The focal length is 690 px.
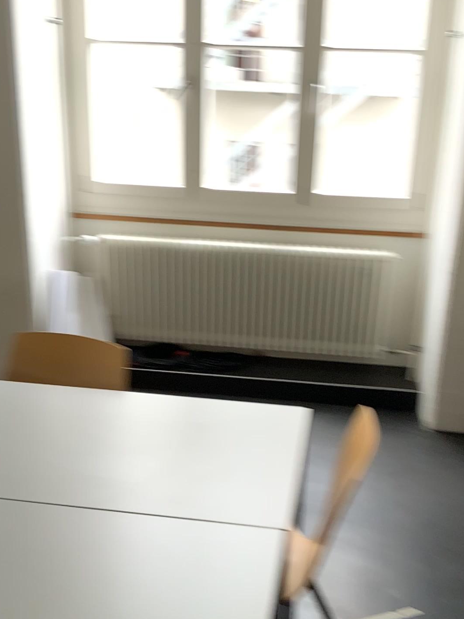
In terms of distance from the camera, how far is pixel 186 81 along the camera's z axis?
3.70 m

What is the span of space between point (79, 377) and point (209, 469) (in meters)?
0.76

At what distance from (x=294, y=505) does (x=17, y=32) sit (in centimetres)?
276

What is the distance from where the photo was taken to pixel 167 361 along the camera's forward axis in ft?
13.2

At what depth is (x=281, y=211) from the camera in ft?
12.6

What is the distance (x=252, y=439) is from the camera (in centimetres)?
181

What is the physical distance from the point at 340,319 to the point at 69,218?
156 cm

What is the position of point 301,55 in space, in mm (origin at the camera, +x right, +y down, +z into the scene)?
(356, -1313, 3597)

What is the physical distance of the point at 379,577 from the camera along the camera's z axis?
2.39m

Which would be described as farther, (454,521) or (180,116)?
(180,116)

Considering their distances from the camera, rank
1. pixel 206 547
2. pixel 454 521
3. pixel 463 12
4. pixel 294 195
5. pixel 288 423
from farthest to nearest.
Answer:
pixel 294 195
pixel 463 12
pixel 454 521
pixel 288 423
pixel 206 547

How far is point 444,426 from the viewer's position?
3.48 metres

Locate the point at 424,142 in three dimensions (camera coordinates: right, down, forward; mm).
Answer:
(974, -840, 3488)

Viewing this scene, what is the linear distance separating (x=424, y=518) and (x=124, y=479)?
1.58 metres

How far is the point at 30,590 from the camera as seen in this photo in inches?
49.0

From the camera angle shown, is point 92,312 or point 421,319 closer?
point 421,319

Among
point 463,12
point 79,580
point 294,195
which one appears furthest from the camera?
point 294,195

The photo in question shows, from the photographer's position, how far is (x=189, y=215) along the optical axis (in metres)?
3.92

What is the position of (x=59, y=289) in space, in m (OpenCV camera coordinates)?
(-0.90, -0.10, 3.68)

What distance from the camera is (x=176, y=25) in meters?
3.61

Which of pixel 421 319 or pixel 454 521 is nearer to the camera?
pixel 454 521

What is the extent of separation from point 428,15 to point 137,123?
1.60 meters

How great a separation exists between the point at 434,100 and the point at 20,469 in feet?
8.79
